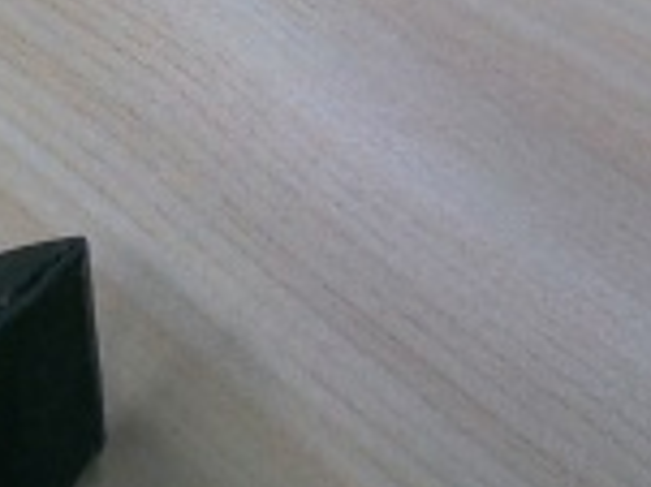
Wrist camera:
- the spot at pixel (x=338, y=265) distance from viewpoint: 10.8 centimeters.
- distance from camera to the spot at pixel (x=627, y=10): 11.9 centimeters.
- the spot at pixel (x=165, y=144) depth value: 11.7 centimeters.
- range to the spot at pixel (x=140, y=28): 12.5 centimeters.
- the spot at pixel (x=640, y=161) camera distance: 10.9 centimeters.
- depth reading for the spot at pixel (x=19, y=23): 12.8 centimeters.
- depth to the spot at pixel (x=127, y=265): 11.1 centimeters.
